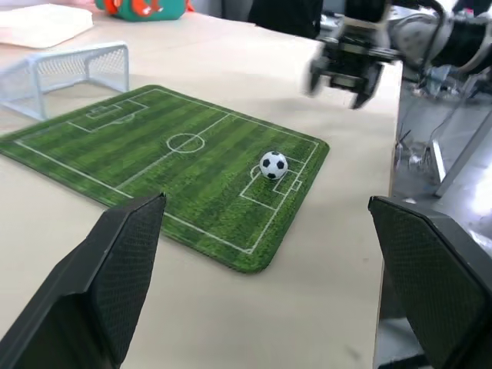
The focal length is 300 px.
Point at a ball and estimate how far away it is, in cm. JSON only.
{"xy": [274, 165], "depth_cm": 24.2}
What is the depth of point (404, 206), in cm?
8.5
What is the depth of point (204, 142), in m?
0.29
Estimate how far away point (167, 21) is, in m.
0.77
